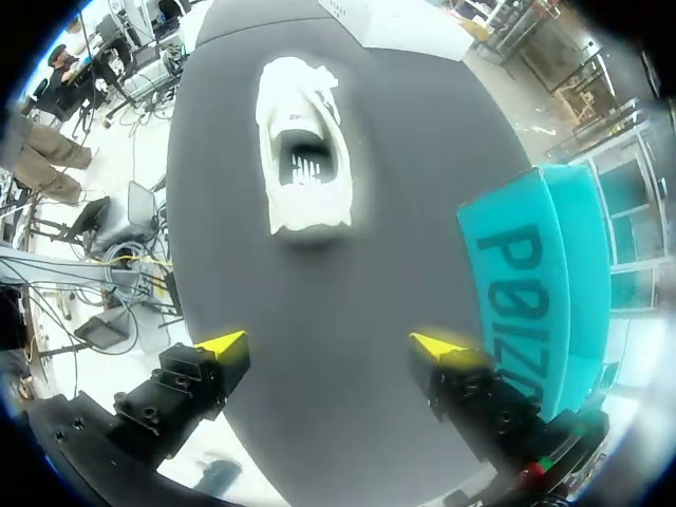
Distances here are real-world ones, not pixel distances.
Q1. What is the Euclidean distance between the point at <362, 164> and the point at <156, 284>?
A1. Around 102.7 centimetres.

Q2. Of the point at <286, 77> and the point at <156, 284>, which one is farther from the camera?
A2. That's the point at <156, 284>.

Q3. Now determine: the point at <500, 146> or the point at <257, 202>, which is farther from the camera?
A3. The point at <500, 146>, I'd say.

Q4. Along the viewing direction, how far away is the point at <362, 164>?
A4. Approximately 27.5 centimetres.

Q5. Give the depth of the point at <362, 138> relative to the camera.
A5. Around 28.0 centimetres.

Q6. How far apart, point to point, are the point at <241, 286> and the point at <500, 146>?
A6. Approximately 51.9 centimetres.

